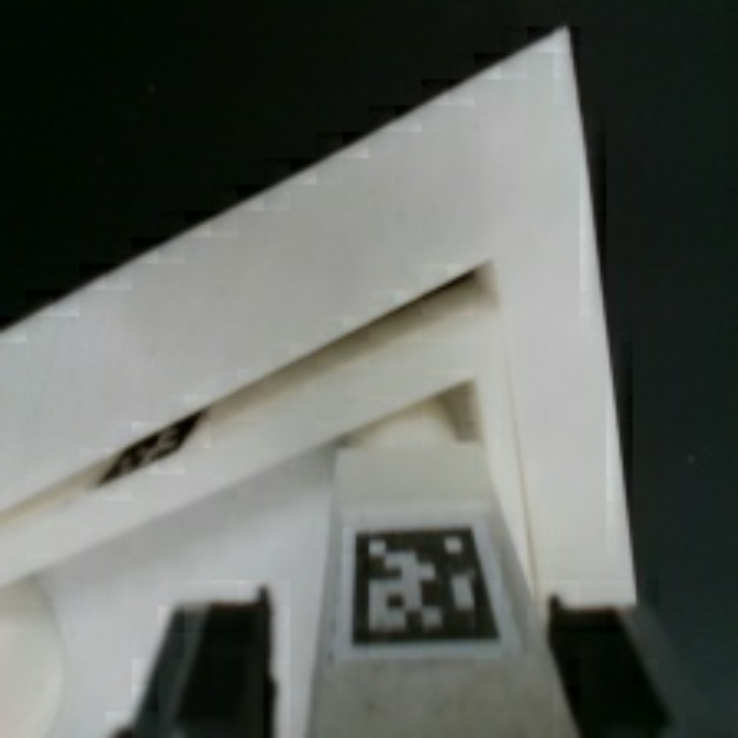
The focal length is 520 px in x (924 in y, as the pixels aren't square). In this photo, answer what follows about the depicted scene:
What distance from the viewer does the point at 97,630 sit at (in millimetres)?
140

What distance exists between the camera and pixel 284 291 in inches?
4.12

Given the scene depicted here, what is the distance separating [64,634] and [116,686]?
0.016 meters

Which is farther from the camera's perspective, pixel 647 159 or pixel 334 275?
pixel 647 159

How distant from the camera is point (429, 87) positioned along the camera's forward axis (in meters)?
0.125

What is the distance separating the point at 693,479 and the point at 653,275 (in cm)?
3.4

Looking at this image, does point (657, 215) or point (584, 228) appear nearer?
point (584, 228)

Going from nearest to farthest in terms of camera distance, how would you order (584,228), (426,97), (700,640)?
(584,228) < (426,97) < (700,640)

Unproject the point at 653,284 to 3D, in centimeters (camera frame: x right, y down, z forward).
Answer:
(7.0, -1.1, 13.1)

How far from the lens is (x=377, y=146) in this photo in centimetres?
10.2

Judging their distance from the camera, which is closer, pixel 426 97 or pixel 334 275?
pixel 334 275

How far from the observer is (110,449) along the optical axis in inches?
4.33

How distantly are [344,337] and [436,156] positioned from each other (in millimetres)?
28

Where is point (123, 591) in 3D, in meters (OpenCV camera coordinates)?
(-0.066, 0.034, 0.138)

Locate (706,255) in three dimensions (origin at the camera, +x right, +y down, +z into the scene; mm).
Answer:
(83, -15, 130)

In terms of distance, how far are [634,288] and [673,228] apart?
0.012 m

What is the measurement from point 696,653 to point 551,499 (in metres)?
0.070

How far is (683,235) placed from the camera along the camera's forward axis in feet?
0.425

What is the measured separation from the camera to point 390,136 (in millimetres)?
102

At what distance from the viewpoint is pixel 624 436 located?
13.7 centimetres

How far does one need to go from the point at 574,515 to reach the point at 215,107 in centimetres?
9.7

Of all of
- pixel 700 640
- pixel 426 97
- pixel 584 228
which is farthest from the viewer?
pixel 700 640

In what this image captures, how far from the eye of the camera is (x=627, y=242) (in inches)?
5.11
